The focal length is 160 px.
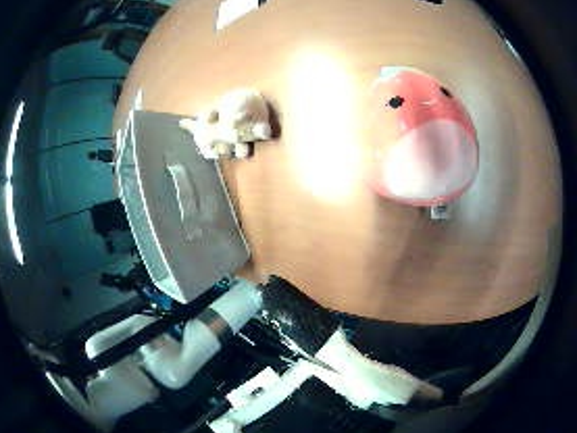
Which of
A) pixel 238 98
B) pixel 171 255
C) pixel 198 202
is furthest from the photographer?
pixel 198 202

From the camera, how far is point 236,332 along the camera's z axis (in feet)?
1.029

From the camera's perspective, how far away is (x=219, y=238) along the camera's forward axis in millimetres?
266

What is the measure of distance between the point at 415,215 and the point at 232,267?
0.303m

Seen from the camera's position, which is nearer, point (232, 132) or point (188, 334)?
point (232, 132)

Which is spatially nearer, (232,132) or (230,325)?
(232,132)

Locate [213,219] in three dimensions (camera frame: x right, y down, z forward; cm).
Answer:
(-13.5, 0.7, 26.3)

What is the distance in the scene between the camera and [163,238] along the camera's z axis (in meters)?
0.181

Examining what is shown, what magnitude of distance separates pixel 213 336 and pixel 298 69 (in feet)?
1.687

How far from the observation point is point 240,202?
29.4 cm

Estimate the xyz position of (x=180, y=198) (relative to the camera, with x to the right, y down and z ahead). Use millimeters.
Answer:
(-160, -25, 199)

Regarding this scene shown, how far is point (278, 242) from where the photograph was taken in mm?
279

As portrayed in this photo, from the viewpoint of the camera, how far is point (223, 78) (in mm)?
226

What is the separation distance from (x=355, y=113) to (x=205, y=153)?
0.748 ft

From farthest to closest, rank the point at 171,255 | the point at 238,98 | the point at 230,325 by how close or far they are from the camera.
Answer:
the point at 230,325, the point at 171,255, the point at 238,98

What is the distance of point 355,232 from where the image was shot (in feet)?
0.697

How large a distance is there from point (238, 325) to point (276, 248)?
228 millimetres

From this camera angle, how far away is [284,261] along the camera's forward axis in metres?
0.285

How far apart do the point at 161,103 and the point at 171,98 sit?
9.7cm

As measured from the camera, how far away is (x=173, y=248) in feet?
0.628

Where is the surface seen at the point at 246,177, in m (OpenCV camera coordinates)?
(-0.075, -0.069, 0.270)

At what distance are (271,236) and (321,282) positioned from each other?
0.395 feet
